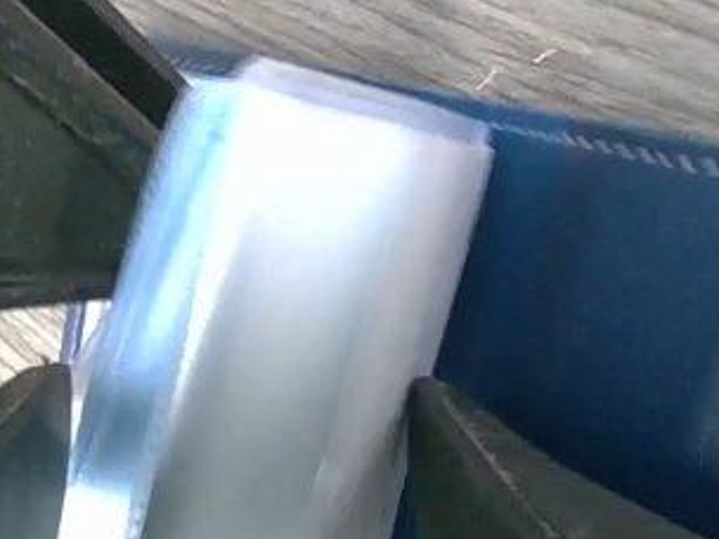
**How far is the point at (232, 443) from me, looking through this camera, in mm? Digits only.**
117

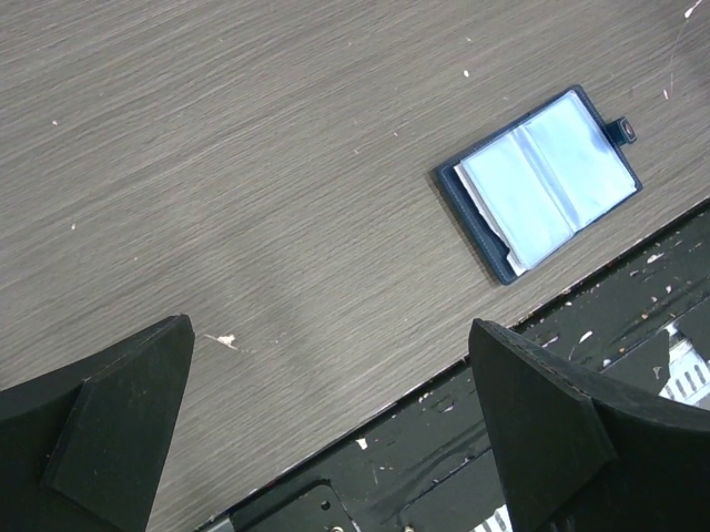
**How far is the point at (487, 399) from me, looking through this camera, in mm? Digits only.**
132

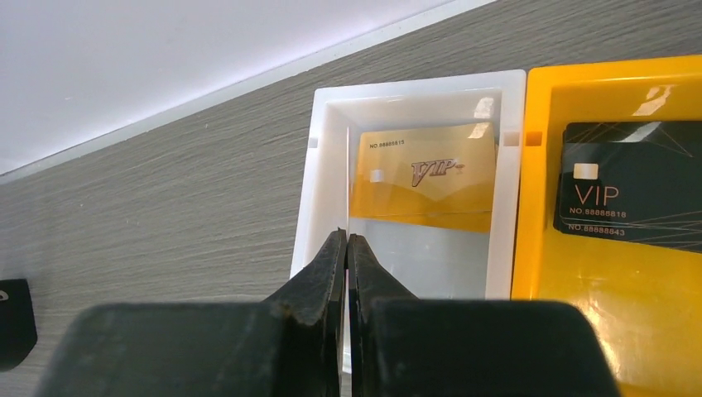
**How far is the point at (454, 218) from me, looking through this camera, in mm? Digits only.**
216

